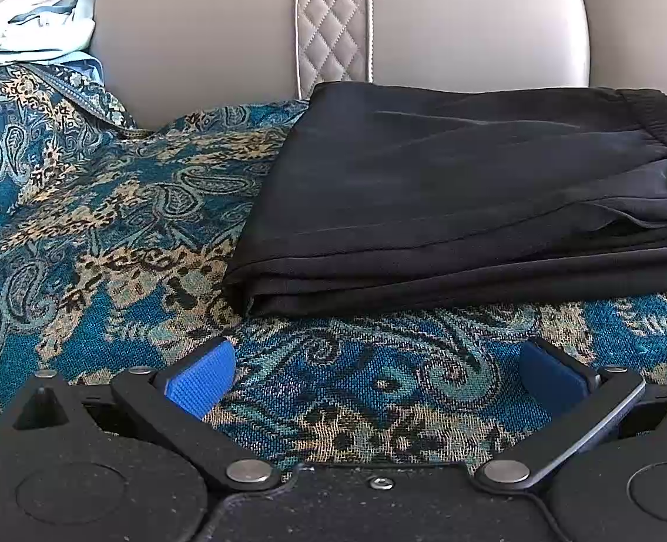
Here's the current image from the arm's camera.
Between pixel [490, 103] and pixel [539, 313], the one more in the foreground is pixel [539, 313].
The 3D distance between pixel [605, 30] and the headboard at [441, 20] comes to 9.5 in.
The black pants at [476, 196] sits 8.8 in from the camera.
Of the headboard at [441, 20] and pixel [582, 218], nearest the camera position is pixel [582, 218].
